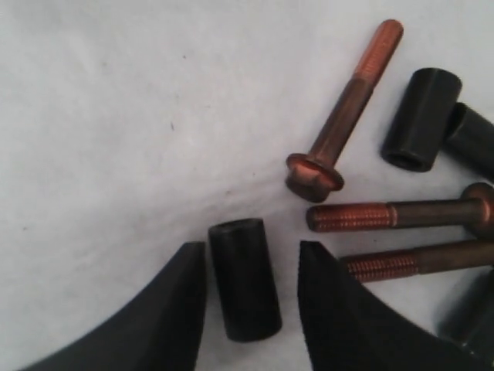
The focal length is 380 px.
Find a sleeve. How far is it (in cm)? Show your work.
Pixel: (245, 282)
Edges: (217, 286), (273, 275)
Size in pixels = sqrt((273 - 217)^2 + (286 - 275)^2) = 57 px
Physical size: about 1.7 cm
Depth = focal length * physical size / size in pixels = 380 * 1.7 / 57 = 11.3 cm
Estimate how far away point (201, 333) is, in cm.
11.1
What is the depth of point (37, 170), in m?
0.113
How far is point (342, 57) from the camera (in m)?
0.136
